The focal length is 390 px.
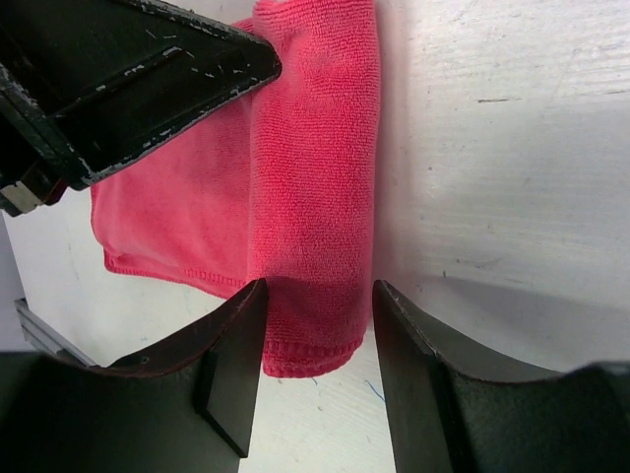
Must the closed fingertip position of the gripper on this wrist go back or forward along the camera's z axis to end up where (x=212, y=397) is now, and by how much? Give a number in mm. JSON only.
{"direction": "back", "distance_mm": 72}

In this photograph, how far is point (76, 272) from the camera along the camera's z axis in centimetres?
43.4

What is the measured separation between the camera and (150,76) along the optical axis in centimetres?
13.1

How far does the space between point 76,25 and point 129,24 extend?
0.015m

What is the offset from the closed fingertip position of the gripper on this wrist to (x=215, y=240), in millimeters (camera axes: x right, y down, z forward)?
(-60, -19, 71)

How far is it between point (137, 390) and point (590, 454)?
4.9 centimetres

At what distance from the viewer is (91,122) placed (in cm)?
12.7

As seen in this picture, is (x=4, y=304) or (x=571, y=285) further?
(x=4, y=304)

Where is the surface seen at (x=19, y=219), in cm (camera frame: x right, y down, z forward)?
(-42.3, -3.3, 53.3)

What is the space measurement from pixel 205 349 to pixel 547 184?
0.115m

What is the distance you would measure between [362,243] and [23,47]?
0.126 metres

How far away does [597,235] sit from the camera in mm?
120

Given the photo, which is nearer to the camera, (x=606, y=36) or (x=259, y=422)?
(x=606, y=36)

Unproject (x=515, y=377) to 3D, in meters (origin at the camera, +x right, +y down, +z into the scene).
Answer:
(0.031, 0.022, 0.063)

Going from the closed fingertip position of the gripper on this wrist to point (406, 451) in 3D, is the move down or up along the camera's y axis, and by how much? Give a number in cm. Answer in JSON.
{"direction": "down", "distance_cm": 3.3}

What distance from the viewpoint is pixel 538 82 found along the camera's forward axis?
11.9cm

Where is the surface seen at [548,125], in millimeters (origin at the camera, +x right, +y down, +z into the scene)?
(71, -37, 121)

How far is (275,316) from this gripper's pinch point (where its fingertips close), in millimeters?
20

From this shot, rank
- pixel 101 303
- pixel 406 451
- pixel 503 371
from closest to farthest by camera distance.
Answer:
pixel 503 371 → pixel 406 451 → pixel 101 303

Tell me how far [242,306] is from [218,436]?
0.037 meters

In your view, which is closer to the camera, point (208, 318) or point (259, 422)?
point (208, 318)

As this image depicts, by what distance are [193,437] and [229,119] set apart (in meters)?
0.158

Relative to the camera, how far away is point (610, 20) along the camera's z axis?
10.6 cm

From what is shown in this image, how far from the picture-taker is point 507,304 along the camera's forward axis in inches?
5.60

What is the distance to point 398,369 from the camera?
104 mm

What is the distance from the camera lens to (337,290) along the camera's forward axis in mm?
147

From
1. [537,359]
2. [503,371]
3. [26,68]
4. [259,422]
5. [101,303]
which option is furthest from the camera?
[101,303]
